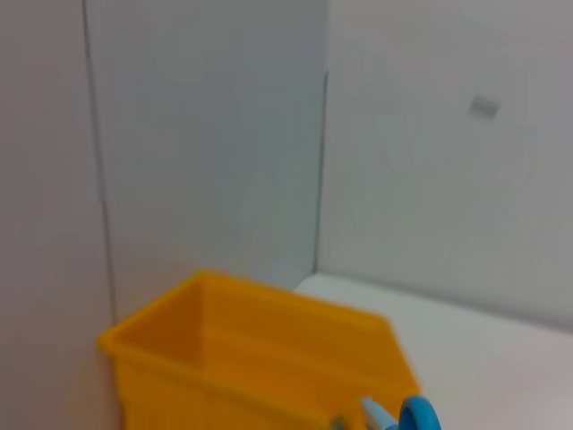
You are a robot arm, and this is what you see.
Is the spot at (495, 133) located more distant from the camera compared to the yellow trash can near (251, 359)?
Yes.
Which one is deeper in the image, the spot at (182, 148) or the spot at (565, 286)?
The spot at (565, 286).
please estimate depth for the spot at (472, 365)
I need it in millimeters.
595 mm.
Checking: how far is the spot at (201, 260) from my camera right now, in millimeters?
520 mm.
The spot at (378, 286) is how far from the camera, in millimeters?
764 mm.
